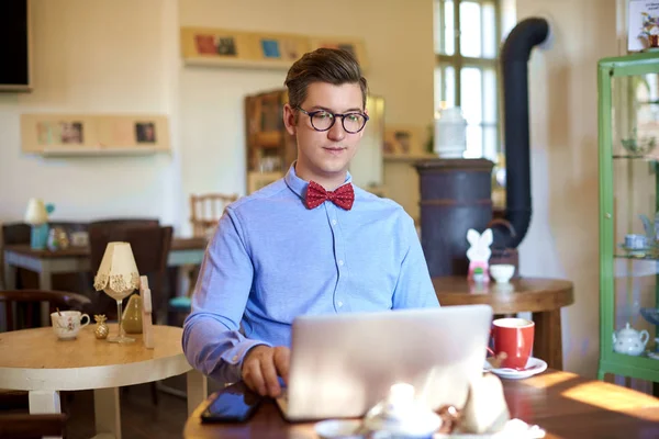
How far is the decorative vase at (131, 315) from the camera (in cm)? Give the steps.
Edge pixels: (133, 293), (133, 333)
Real span ≈ 14.4 cm
Apparent span = 333 − 293 = 40 px
Focal length ≈ 820 px
Depth = focal length × real span / apparent span = 820 × 14.4 / 40 = 295.2 cm
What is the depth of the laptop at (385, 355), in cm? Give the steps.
Edge pixels: (288, 370), (485, 356)
Real span ≈ 29.9 cm
Apparent span = √((485 − 288)² + (370 − 356)²) = 197 px
Depth = focal length × real span / apparent span = 820 × 29.9 / 197 = 124.5 cm
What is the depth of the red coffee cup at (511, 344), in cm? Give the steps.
Edge pixels: (513, 317), (513, 369)
Real span ≈ 10.6 cm
Apparent span = 369 − 317 = 52 px
Depth = focal length × real span / apparent span = 820 × 10.6 / 52 = 167.2 cm
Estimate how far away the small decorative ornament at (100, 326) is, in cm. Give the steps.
Edge pixels: (101, 314), (101, 339)
Real span ≈ 8.7 cm
Apparent span = 339 − 314 = 25 px
Depth = focal length × real span / apparent span = 820 × 8.7 / 25 = 285.4 cm
